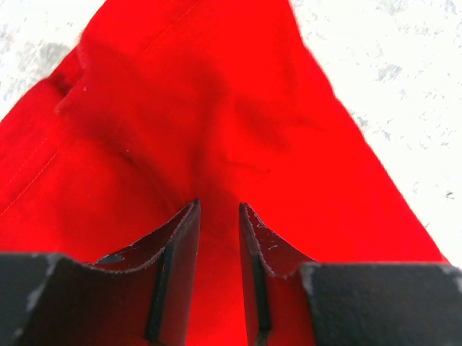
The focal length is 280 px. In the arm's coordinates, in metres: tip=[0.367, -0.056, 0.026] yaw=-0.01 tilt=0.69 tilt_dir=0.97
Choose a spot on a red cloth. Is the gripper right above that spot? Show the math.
Red cloth: at (180, 101)
Going straight down, the gripper lands at: (214, 204)
Gap right in the picture ≈ -0.016 m
Gap up in the picture ≈ 0.055 m
Picture right, in the arm's axes = (cos(yaw), sin(yaw)) = (cos(-0.01), sin(-0.01)) = (1.000, -0.010)
Picture up, in the arm's axes = (-sin(yaw), cos(yaw)) = (0.010, 1.000)
Move = gap right × picture right + gap up × picture up = -0.016 × (1.000, -0.010) + 0.055 × (0.010, 1.000) = (-0.015, 0.055) m
New position = tip + move = (0.367, -0.056) + (-0.015, 0.055) = (0.352, -0.001) m
Length of the move = √((-0.015)² + 0.055²) = 0.057 m
Lined up (within 0.02 m)? 0.057 ≥ 0.02, so no
